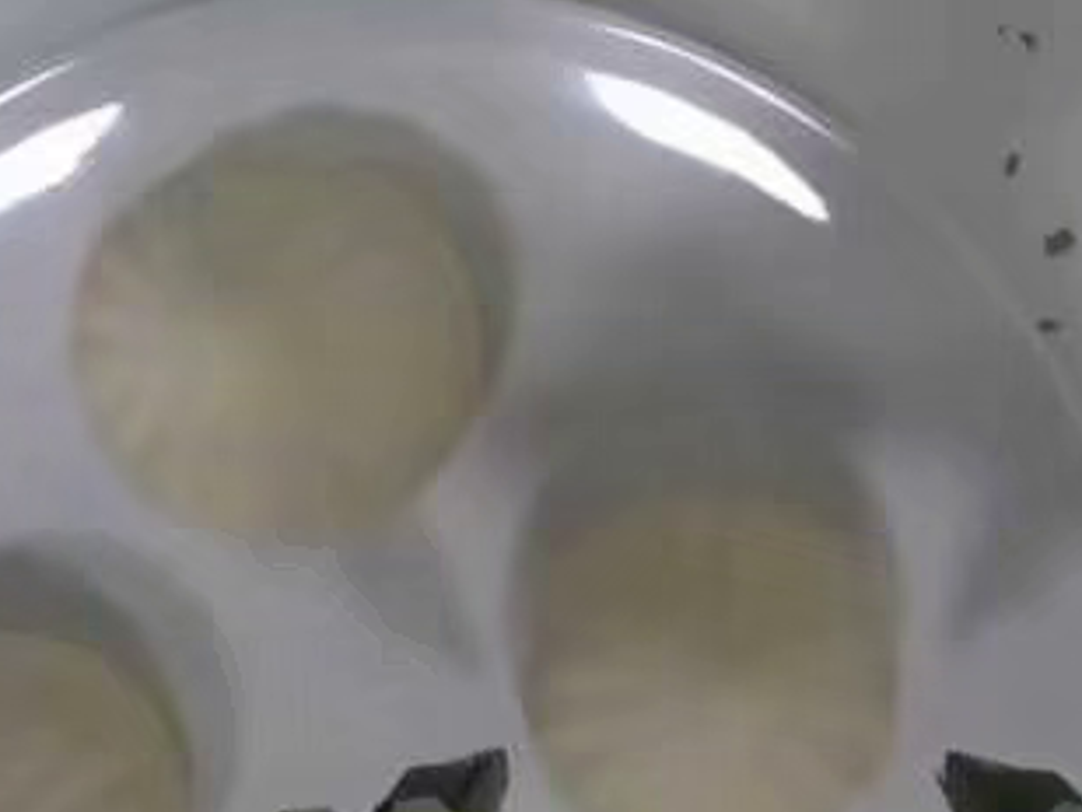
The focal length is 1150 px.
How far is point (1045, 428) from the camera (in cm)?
25.7
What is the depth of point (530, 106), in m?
0.244
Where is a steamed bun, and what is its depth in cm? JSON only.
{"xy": [709, 670], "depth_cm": 25.8}
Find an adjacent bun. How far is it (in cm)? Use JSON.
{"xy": [285, 337], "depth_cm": 24.5}
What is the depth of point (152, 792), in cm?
23.2
